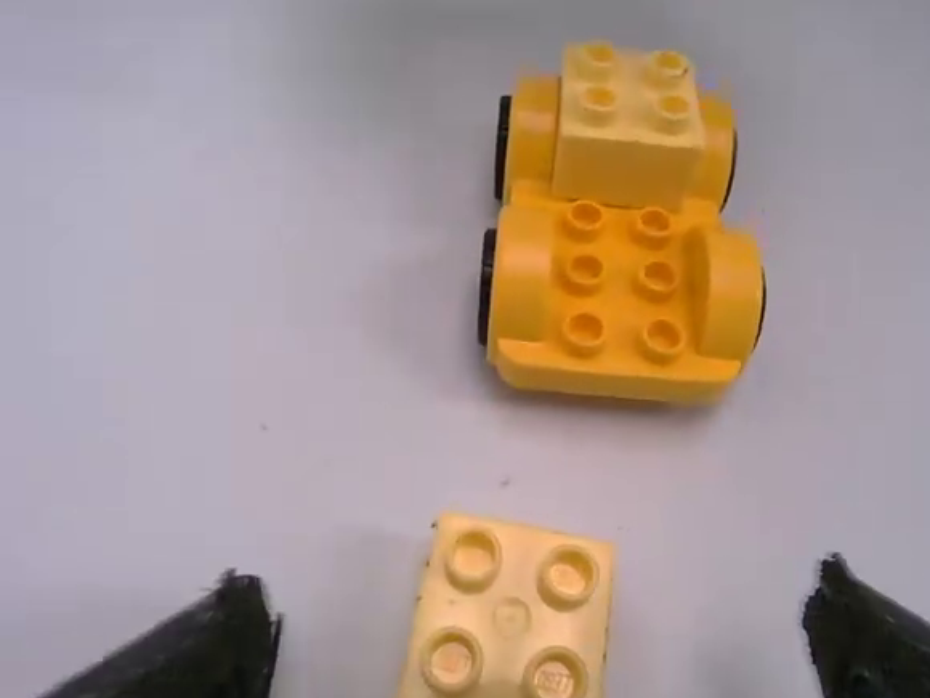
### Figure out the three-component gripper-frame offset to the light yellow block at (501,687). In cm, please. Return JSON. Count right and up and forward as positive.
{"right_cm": -0.4, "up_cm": -1.2, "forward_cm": -0.4}

